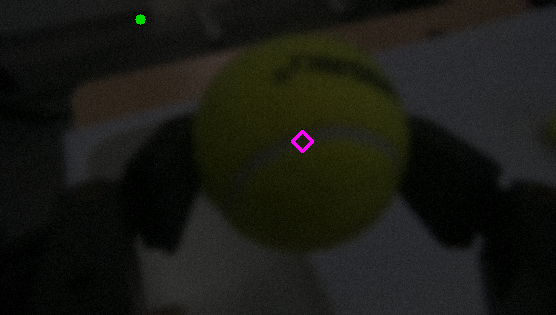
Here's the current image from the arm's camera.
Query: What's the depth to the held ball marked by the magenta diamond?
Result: About 7.0 cm
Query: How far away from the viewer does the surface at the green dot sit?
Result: About 156.8 cm
